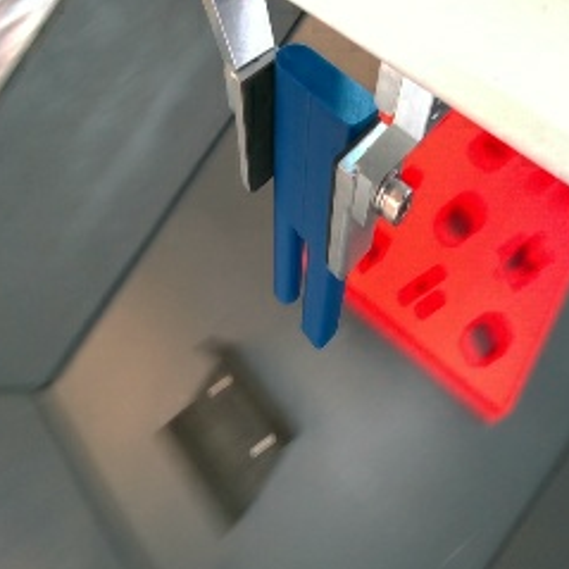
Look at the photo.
Operator: What's the depth to pixel (346,370)? Report lengths in mm.
Robot: approx. 434 mm
Operator: depth of pixel (344,70)
Report lengths in mm.
Robot: approx. 491 mm
Operator: Depth estimate for pixel (182,548), please. Report lengths in mm.
Robot: approx. 448 mm
Operator: Work out how far pixel (282,217) is from the camera's viewpoint. Report lengths in mm.
Robot: approx. 162 mm
Operator: Let me know the depth of pixel (313,479). Report lengths in mm.
Robot: approx. 425 mm
Operator: Okay, pixel (205,477) versus pixel (367,113): which one's closer to the camera?
Robot: pixel (367,113)
